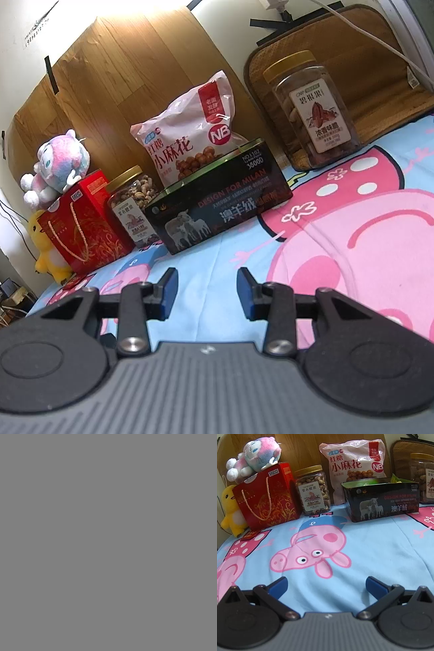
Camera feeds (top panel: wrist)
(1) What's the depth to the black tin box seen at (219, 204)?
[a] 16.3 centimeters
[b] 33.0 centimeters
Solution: [b]
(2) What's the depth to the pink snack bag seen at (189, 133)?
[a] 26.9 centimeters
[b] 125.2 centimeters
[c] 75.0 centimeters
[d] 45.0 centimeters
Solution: [d]
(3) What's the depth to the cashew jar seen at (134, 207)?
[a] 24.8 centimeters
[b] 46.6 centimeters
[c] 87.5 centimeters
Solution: [b]
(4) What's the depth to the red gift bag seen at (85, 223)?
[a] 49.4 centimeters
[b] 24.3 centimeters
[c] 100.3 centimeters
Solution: [a]
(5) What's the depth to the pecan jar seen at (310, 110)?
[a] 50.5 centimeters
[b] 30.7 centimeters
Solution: [b]
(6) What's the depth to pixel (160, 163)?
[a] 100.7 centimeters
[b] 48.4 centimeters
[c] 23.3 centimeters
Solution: [b]
